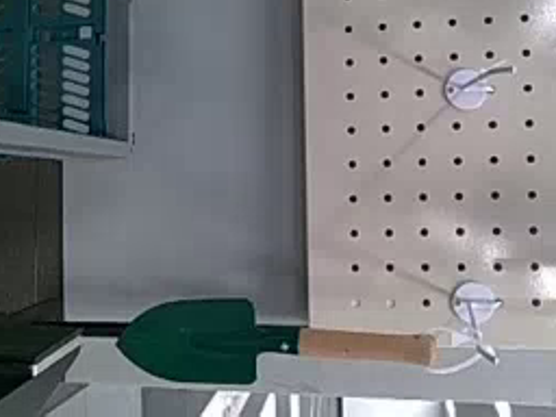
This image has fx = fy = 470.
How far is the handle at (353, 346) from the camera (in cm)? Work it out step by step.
True size: about 8.6 cm
Opposite edges: (300, 343), (434, 351)
Size in pixels = sqrt((434 - 300)^2 + (351 - 343)^2) = 134 px
Depth = focal length * true size / size in pixels = 470 * 8.6 / 134 = 30.2 cm
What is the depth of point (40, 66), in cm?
33.7
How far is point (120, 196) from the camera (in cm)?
46.7
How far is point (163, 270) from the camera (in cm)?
45.7
